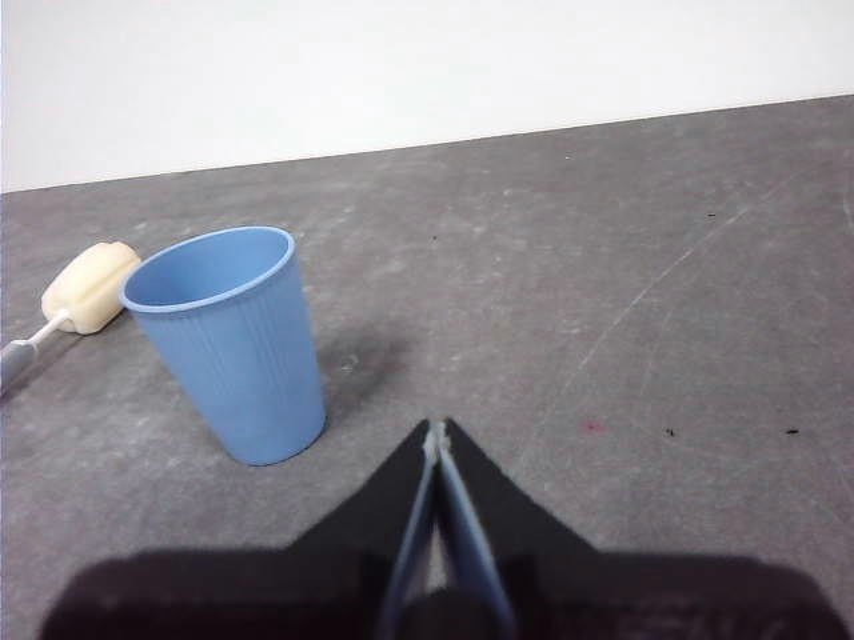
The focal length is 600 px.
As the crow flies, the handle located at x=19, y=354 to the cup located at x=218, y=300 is 275 mm.
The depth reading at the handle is 426 mm.
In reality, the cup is 65 mm wide.
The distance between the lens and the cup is 245 mm.
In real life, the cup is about 119 mm long.
